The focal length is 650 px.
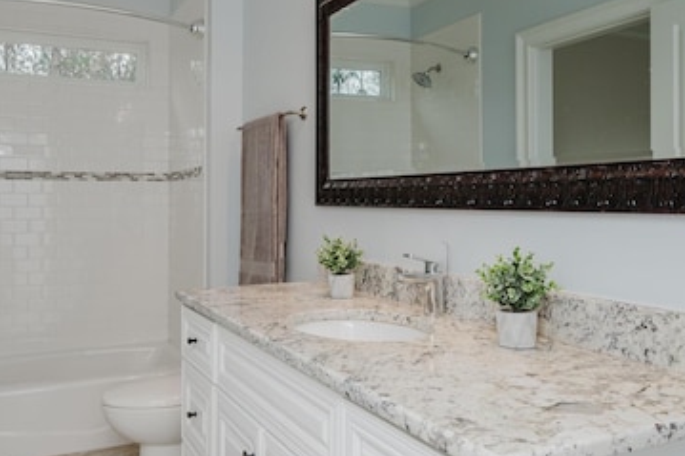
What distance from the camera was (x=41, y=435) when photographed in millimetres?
2965

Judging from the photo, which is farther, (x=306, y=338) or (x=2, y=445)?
(x=2, y=445)

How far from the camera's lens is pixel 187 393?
2.11 meters

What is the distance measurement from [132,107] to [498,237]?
294 cm

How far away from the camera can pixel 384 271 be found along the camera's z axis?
204cm

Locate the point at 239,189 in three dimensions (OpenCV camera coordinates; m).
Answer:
(-0.49, -0.18, 3.04)

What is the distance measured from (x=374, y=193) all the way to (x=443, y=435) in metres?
1.24

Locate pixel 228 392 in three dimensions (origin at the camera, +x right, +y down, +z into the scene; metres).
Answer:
(-0.31, 0.43, 1.74)

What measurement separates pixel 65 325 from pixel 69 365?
0.79 ft

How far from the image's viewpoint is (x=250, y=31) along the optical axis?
3.00 m

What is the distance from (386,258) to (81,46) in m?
2.67

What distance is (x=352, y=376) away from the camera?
1.14 metres

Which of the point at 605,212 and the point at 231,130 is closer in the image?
the point at 605,212

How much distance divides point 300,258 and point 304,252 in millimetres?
39

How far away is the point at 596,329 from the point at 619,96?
0.46 m

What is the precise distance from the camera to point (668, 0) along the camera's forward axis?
3.89ft

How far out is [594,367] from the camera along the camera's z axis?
1.23 meters

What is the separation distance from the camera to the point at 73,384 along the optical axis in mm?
3031

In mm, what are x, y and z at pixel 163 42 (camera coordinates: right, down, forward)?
(-1118, -1152, 3942)

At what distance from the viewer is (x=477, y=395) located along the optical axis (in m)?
1.05

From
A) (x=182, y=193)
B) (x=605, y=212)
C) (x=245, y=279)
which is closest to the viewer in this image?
(x=605, y=212)

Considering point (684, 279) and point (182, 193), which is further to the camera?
point (182, 193)

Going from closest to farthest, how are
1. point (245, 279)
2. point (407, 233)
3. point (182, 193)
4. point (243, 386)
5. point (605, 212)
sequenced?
point (605, 212) → point (243, 386) → point (407, 233) → point (245, 279) → point (182, 193)
